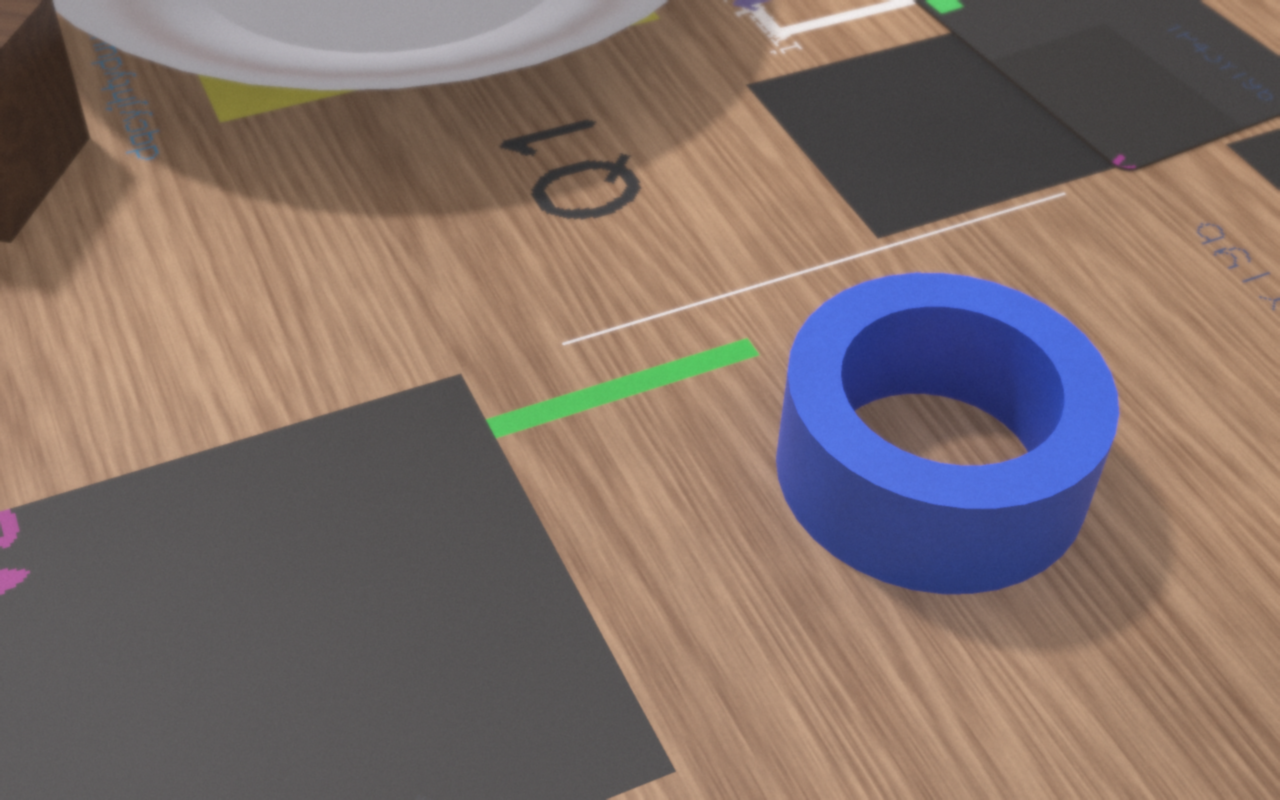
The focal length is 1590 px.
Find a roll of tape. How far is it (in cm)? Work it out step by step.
Pixel: (926, 501)
Edge pixels: (782, 411), (1107, 455)
Size in the image = √((1107 − 782)² + (455 − 411)²) = 328 px
Actual size ≈ 4.5 cm
Distance from the camera = focal length × actual size / size in the image = 1590 × 4.5 / 328 = 21.8 cm
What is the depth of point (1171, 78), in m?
0.314
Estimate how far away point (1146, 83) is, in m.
0.312
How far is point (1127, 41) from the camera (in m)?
0.323
